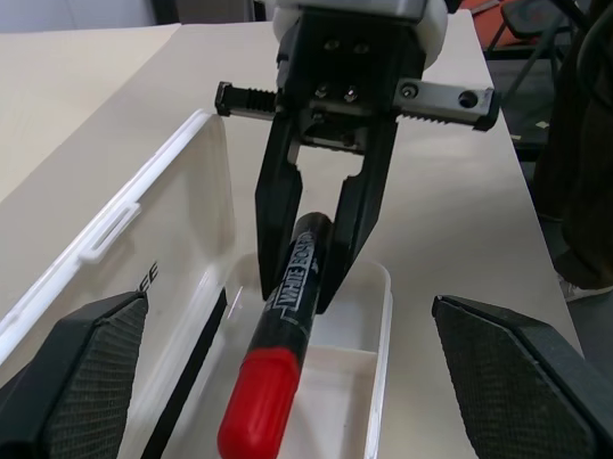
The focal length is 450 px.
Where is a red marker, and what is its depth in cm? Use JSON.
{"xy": [260, 402], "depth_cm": 11.8}
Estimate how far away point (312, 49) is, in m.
0.157
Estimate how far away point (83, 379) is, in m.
0.067
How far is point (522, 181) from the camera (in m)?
0.332
